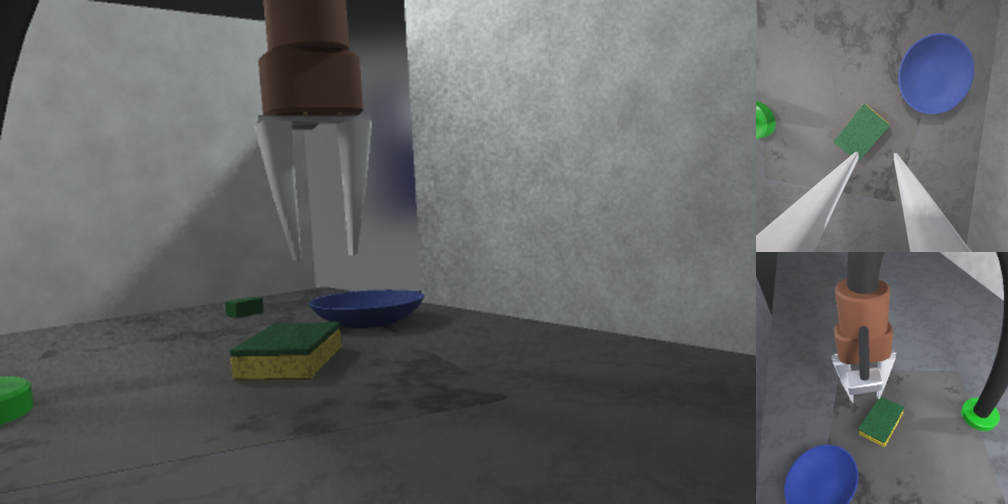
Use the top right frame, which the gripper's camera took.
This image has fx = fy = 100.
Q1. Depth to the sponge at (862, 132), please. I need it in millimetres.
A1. That's 204 mm.

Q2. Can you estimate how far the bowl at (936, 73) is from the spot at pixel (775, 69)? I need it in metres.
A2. ~0.345 m

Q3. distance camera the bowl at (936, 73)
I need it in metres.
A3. Looks like 0.201 m.

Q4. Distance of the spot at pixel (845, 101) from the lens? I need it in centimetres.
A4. The spot at pixel (845, 101) sits about 21.8 cm away.

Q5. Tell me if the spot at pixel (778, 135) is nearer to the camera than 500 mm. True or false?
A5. true

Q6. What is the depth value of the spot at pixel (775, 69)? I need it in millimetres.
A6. 207 mm.

